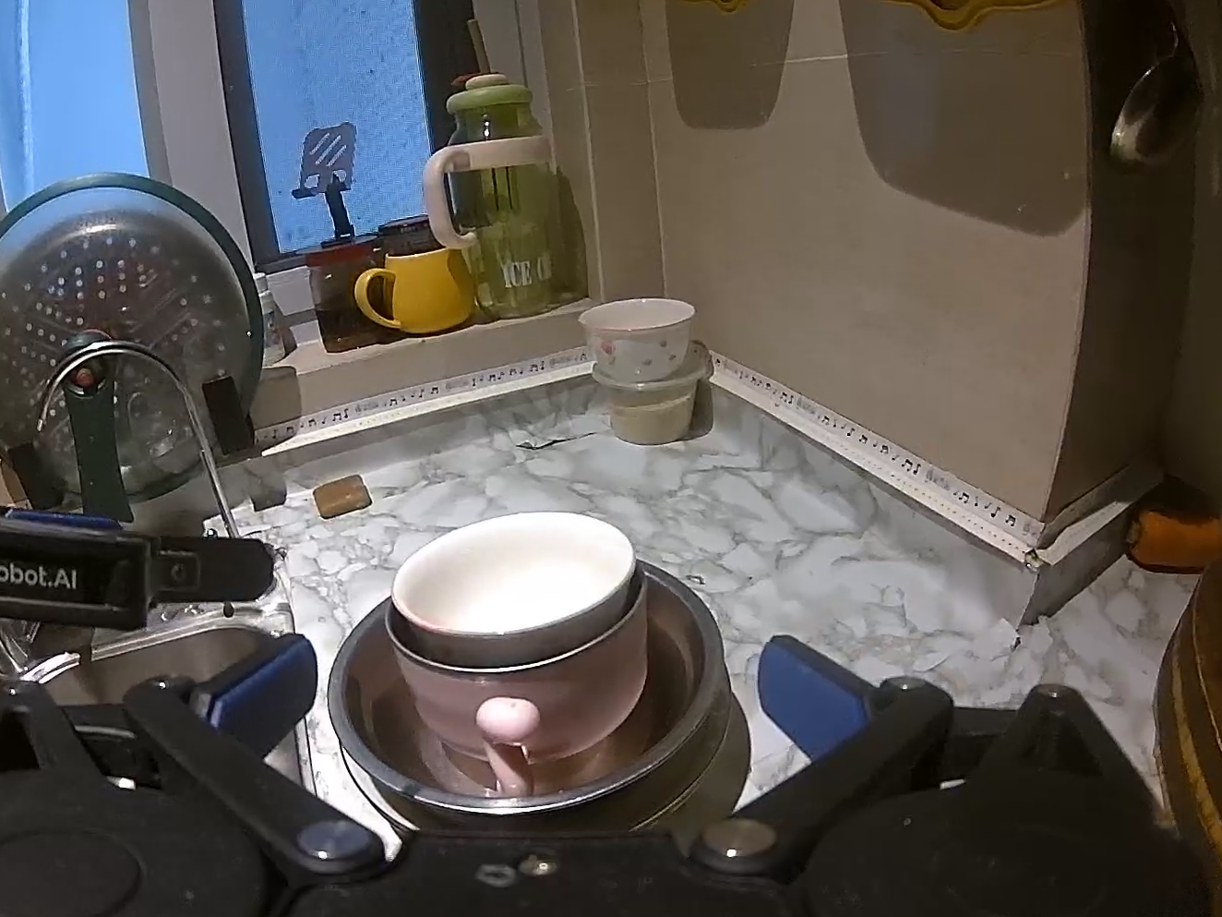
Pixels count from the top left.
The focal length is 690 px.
**Question:** How wide should I open the fingers to get around the small white bowl located at (x=639, y=341)?
(A) 0.096 m
(B) 0.055 m
**Answer:** (A)

**Question:** What distance is the small white bowl located at (x=639, y=341) from the camera at?
(A) 0.433 m
(B) 0.305 m
(C) 0.613 m
**Answer:** (C)

**Question:** I'd like to know the width of the yellow mug located at (x=428, y=286).
(A) 0.081 m
(B) 0.045 m
**Answer:** (A)

**Question:** How much distance lies between the yellow mug located at (x=428, y=286) and the small white bowl located at (x=639, y=341), point to point?
(A) 0.213 m
(B) 0.122 m
(C) 0.040 m
(D) 0.069 m
**Answer:** (A)

